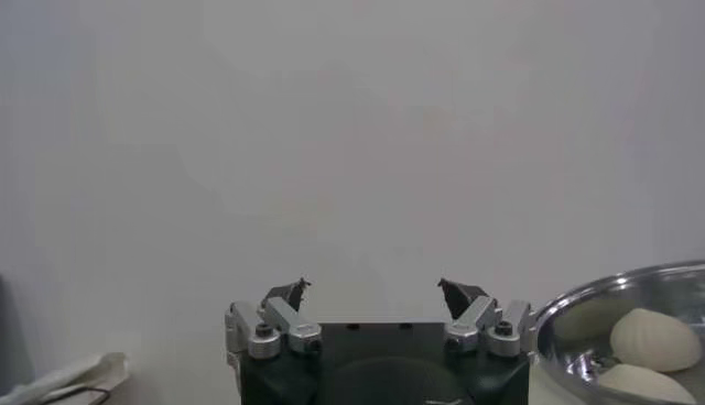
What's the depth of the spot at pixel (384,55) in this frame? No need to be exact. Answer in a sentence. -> The spot at pixel (384,55) appears at a camera distance of 0.62 meters.
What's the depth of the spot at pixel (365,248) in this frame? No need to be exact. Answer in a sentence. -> The spot at pixel (365,248) appears at a camera distance of 0.64 meters.
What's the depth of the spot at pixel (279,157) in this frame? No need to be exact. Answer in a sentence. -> The spot at pixel (279,157) appears at a camera distance of 0.64 meters.
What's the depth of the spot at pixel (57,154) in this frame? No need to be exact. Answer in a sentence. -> The spot at pixel (57,154) appears at a camera distance of 0.66 meters.
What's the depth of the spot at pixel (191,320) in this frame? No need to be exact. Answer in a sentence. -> The spot at pixel (191,320) appears at a camera distance of 0.66 meters.
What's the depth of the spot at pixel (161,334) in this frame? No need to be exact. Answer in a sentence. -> The spot at pixel (161,334) appears at a camera distance of 0.66 meters.
